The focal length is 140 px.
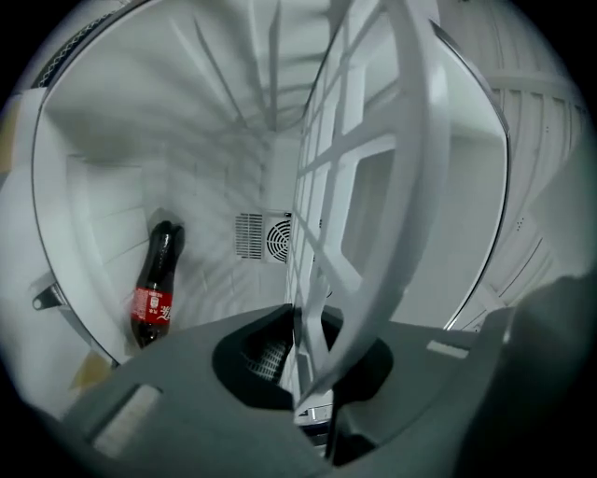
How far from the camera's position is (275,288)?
0.975 feet

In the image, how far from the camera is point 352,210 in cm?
25.7

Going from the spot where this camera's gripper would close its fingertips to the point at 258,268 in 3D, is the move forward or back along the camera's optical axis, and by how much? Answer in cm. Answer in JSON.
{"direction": "forward", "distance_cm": 16.5}

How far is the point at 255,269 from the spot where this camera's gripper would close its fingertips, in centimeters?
19.1

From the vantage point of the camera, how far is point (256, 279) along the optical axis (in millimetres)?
284

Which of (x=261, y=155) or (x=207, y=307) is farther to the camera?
(x=207, y=307)

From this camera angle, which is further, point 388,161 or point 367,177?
point 367,177

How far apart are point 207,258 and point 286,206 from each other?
187 mm

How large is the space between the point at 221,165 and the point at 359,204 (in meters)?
0.25

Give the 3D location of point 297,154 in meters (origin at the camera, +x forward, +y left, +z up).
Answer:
(0.213, 0.002, 0.133)

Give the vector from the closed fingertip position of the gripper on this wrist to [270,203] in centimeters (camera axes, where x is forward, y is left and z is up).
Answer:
(12.7, 5.5, 10.8)

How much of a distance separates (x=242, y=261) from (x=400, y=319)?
0.930 feet

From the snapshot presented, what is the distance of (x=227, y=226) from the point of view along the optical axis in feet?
0.78

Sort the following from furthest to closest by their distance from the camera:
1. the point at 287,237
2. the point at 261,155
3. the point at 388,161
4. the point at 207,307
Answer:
the point at 207,307, the point at 287,237, the point at 261,155, the point at 388,161

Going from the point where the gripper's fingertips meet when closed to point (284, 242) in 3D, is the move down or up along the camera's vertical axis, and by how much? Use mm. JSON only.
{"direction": "up", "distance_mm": 41}

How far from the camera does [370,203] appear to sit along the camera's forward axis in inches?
9.17

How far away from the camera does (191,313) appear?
292 mm

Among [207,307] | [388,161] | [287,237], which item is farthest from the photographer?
[207,307]

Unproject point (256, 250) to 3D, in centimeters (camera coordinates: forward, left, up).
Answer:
(26.2, 7.9, -2.9)

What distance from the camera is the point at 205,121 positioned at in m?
0.17

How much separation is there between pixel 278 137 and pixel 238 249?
21.0 centimetres

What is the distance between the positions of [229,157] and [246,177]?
0.05m

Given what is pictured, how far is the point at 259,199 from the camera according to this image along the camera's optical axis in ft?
0.76

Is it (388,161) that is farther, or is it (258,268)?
(258,268)

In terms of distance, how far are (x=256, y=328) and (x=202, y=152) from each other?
262 mm

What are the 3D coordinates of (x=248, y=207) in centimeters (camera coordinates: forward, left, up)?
(23.3, 8.6, 4.8)

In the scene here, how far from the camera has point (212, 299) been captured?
11.25 inches
